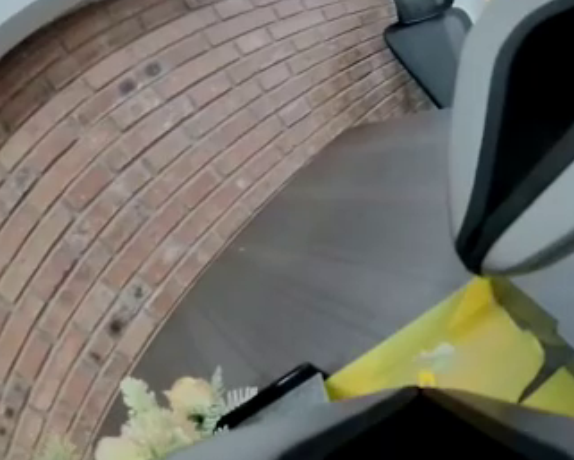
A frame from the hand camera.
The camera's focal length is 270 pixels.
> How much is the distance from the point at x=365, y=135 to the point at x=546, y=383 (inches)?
Roughly 30.1 in in a straight line.
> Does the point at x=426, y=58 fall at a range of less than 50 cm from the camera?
nope
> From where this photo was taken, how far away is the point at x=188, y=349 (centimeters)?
Roughly 52.3 cm.
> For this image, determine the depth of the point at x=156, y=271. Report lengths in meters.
The depth is 0.687 m.
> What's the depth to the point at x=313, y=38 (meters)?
Around 0.834 m.
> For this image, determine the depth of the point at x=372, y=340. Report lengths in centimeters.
Estimated at 27.2 cm.
